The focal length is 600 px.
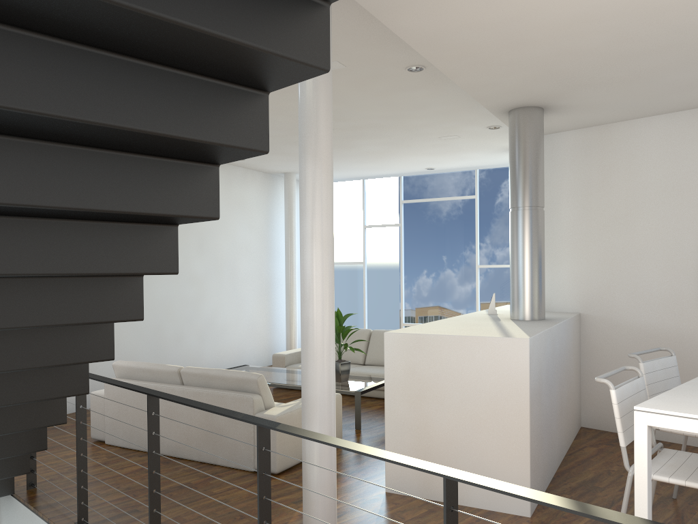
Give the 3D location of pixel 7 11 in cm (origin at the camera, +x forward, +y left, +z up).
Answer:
(114, 64, 50)

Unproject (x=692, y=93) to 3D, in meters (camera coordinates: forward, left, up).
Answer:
(3.57, -2.03, 1.09)

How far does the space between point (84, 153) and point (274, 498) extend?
2157 mm

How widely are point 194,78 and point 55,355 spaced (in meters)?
1.25

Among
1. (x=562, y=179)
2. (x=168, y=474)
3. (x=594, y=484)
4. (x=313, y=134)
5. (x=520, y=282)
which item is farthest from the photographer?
(x=562, y=179)

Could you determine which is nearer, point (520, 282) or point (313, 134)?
point (313, 134)

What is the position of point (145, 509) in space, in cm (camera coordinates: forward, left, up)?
(299, 101, -114)

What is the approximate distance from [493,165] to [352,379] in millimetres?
3525

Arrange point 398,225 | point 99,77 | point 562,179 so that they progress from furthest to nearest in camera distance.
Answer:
point 398,225
point 562,179
point 99,77

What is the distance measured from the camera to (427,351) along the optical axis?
10.1 ft

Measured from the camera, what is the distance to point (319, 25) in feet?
4.82

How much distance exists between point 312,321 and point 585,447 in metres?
2.38

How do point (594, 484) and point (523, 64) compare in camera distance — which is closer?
point (523, 64)

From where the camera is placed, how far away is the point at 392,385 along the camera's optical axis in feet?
10.4

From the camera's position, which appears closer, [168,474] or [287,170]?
[168,474]

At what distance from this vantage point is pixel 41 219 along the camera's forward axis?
171cm

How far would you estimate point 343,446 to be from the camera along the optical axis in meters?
1.58

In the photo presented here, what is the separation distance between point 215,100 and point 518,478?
88.3 inches

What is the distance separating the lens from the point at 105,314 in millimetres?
2089

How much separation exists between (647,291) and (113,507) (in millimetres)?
3570

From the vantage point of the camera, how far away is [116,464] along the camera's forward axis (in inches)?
146

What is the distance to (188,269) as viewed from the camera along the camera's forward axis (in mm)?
6319

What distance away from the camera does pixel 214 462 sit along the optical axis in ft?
12.0
